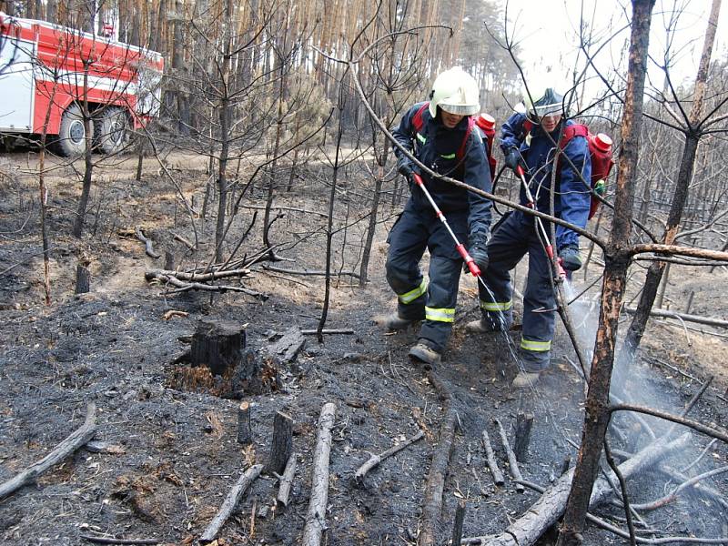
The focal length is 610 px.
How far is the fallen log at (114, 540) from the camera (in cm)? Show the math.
Opposite edges: (82, 539), (159, 543)
Real size ≈ 33.6 cm
Size in the image = sqrt((159 - 82)^2 + (543 - 539)^2) = 77 px
Depth = focal length * real size / size in the image = 610 * 33.6 / 77 = 266.2 cm
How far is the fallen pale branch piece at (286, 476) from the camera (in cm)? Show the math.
Opposite edges: (294, 452), (281, 507)
Real size ≈ 28.5 cm
Size in the image = sqrt((294 - 281)^2 + (507 - 452)^2) = 57 px
Depth = focal length * real size / size in the image = 610 * 28.5 / 57 = 305.0 cm
